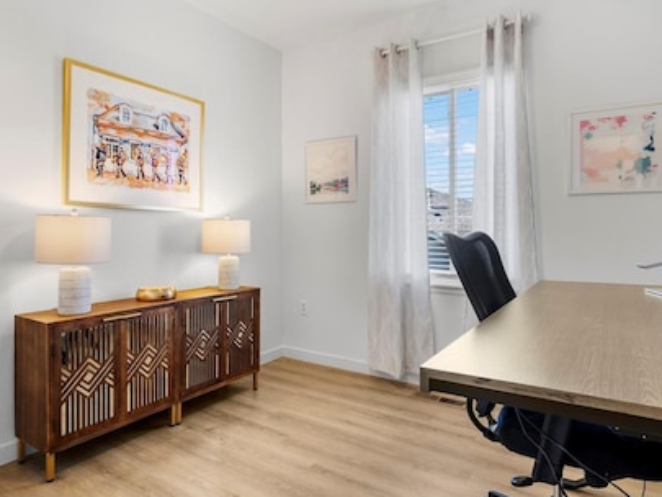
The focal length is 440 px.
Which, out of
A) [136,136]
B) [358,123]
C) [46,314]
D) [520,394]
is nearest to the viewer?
[520,394]

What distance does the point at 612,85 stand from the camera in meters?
2.55

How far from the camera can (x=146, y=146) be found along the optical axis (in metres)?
2.70

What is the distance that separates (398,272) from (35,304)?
2.18 meters

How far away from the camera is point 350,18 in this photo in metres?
3.23

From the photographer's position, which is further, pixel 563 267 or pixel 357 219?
pixel 357 219

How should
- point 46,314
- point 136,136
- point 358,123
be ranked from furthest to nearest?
point 358,123
point 136,136
point 46,314

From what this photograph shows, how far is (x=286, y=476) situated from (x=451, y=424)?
3.38 ft

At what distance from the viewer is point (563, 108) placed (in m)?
2.67

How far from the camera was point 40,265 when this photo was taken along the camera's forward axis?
7.39ft

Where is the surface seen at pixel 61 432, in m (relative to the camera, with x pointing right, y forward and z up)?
(-1.21, 2.02, -0.82)

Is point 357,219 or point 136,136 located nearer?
point 136,136

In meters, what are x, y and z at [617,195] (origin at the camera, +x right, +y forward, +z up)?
(1.66, 2.55, 0.31)

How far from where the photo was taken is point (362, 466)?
2.09m

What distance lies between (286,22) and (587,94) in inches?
84.0

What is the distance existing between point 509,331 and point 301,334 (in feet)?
9.36

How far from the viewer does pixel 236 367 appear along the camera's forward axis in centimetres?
294

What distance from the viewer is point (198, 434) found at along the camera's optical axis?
2436mm

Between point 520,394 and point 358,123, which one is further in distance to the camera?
point 358,123

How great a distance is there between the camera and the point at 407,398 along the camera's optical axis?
9.62ft

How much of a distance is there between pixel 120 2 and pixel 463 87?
7.40 ft

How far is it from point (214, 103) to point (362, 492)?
8.68 feet

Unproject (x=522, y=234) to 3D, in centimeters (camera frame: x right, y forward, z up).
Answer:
(117, 271, 9)
